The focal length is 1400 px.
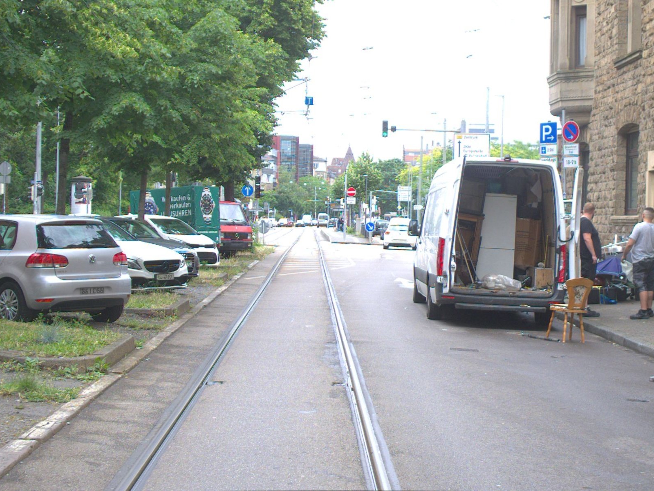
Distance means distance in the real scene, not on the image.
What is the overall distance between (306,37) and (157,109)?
28.9 meters

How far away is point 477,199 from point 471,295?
221cm

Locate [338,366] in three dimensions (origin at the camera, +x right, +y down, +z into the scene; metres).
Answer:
(0.12, 1.26, 14.74)

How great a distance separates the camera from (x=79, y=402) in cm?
1104

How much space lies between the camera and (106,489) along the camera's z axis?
802 cm

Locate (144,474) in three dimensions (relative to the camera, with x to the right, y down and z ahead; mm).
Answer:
(-1101, 1373, 8460)

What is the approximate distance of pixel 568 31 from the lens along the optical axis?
3583 centimetres

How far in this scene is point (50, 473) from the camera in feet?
27.2

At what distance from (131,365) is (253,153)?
2647cm

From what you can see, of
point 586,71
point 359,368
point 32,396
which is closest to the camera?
point 32,396

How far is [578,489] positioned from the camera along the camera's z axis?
27.5ft

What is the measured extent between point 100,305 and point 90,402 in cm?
714

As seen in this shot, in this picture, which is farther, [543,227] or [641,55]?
[641,55]

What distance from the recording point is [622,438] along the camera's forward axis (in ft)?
34.9

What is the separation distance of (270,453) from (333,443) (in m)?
0.73

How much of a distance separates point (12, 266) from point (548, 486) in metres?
11.4

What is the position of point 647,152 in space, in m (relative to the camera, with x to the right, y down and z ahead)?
(7.04, -2.03, 30.76)

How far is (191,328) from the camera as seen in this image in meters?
18.8

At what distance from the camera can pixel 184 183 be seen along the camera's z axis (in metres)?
40.9

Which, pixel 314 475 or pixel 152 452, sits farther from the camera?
pixel 152 452

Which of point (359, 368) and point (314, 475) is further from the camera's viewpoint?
point (359, 368)

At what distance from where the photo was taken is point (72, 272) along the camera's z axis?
710 inches

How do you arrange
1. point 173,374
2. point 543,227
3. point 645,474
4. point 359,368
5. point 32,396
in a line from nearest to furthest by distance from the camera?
point 645,474 < point 32,396 < point 173,374 < point 359,368 < point 543,227
